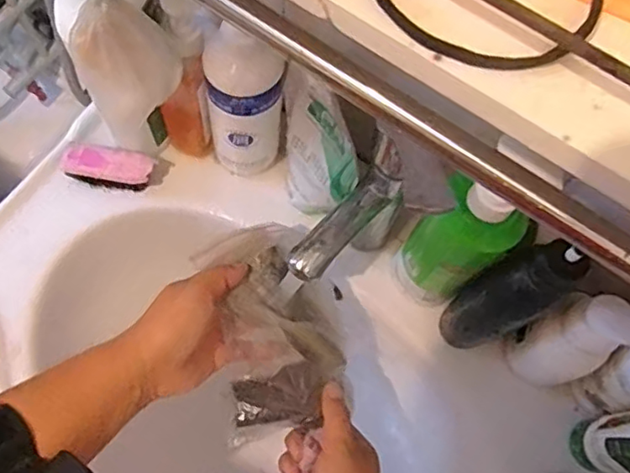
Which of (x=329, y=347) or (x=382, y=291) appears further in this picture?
(x=382, y=291)

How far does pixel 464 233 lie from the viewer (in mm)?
453

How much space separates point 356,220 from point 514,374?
0.210 m

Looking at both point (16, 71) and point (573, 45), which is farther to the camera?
point (16, 71)

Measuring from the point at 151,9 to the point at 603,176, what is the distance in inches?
14.65

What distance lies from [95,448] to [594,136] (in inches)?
14.24

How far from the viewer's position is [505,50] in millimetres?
227

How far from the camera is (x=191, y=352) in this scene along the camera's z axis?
43.7cm

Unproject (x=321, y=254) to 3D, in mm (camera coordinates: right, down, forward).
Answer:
(4, 14, 463)

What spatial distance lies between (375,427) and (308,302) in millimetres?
212

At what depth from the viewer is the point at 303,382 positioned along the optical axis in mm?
493

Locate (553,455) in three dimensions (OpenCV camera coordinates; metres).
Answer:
(0.205, 0.189, 0.548)

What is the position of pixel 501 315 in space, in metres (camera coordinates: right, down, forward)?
(0.142, 0.060, 0.478)

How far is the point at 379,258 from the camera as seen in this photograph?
23.54 inches

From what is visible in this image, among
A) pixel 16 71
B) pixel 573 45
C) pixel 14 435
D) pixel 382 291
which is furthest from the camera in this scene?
pixel 16 71

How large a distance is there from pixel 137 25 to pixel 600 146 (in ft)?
1.037

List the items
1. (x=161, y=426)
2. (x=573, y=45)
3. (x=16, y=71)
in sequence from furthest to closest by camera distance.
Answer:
(x=16, y=71) > (x=161, y=426) > (x=573, y=45)

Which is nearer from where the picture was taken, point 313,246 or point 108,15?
point 108,15

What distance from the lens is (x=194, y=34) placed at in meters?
0.485

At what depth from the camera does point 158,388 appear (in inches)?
16.97

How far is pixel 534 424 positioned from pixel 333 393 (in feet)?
0.608

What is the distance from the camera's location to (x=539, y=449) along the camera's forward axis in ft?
1.803

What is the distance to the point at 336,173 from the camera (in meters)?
0.518
